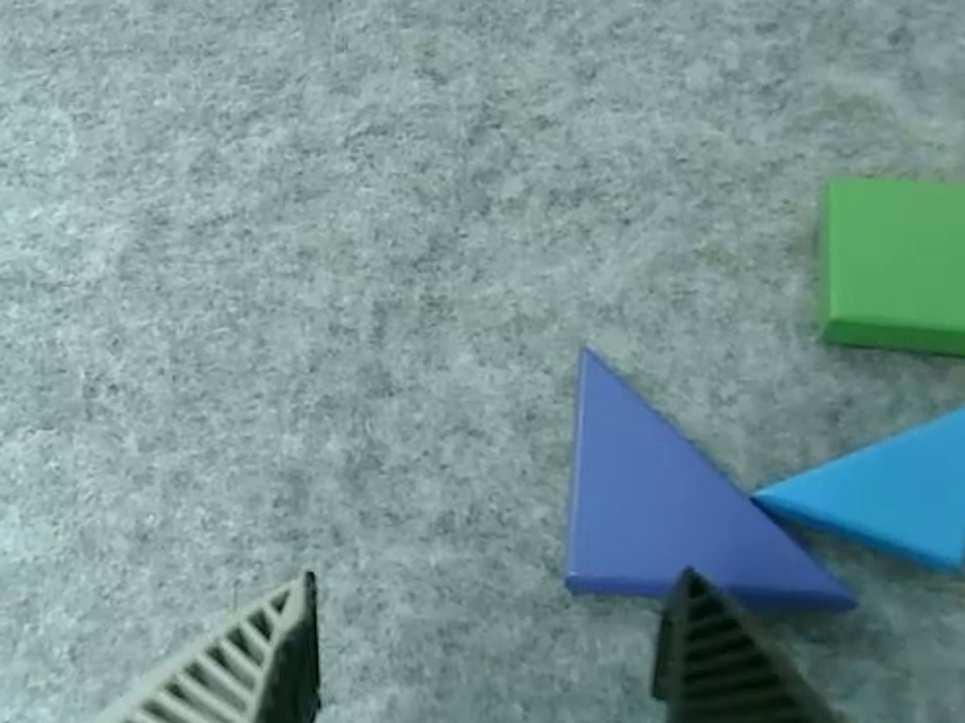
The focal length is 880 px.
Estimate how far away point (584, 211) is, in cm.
17.1
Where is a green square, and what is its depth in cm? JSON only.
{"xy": [924, 262], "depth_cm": 14.7}
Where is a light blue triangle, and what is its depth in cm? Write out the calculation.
Location: (905, 490)
Edges: (883, 440), (936, 567)
Size in pixels = √((936 − 883)² + (567 − 440)²) = 138 px
Physical size ≈ 2.0 cm
Depth = focal length × physical size ÷ size in pixels = 880 × 2.0 ÷ 138 = 12.8 cm
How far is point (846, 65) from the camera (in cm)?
17.1
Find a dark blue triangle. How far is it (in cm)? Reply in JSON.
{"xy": [649, 505], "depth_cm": 14.0}
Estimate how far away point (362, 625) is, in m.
0.153
